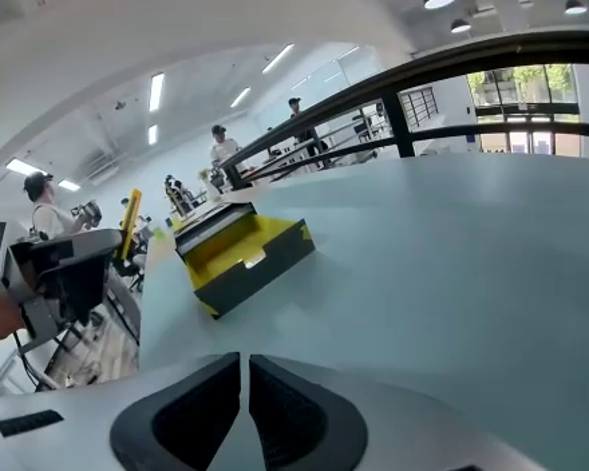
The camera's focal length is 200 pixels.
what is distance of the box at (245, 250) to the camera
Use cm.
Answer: The depth is 40.7 cm.
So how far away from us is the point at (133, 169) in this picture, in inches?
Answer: Roughly 170.4 in from the viewpoint.
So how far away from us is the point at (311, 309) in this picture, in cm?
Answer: Roughly 21.6 cm from the viewpoint.
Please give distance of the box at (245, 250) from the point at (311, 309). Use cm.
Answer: Around 23.1 cm.
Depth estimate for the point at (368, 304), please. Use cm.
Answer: It's 19.6 cm away.
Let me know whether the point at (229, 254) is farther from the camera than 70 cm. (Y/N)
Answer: N
